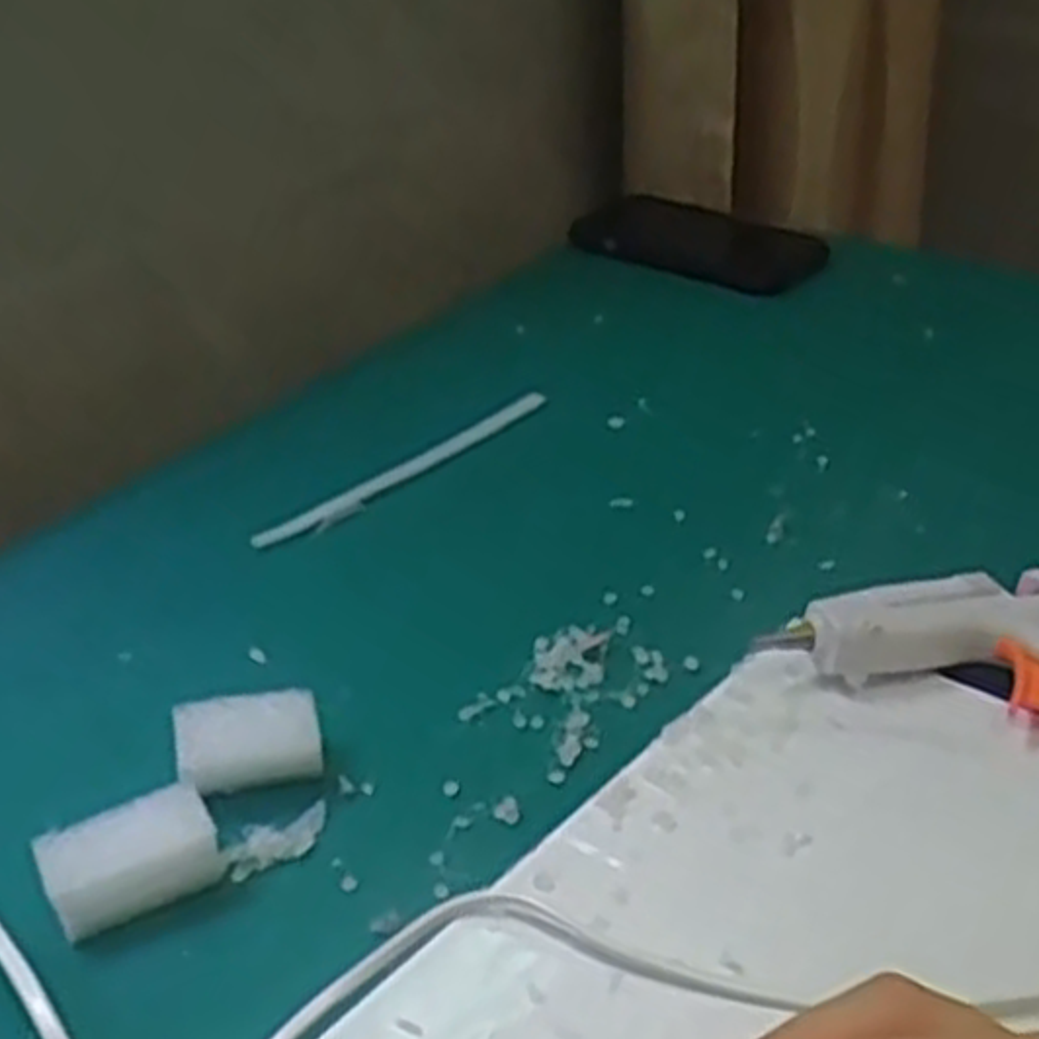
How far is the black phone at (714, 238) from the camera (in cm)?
88.1
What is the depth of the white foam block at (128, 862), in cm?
44.0
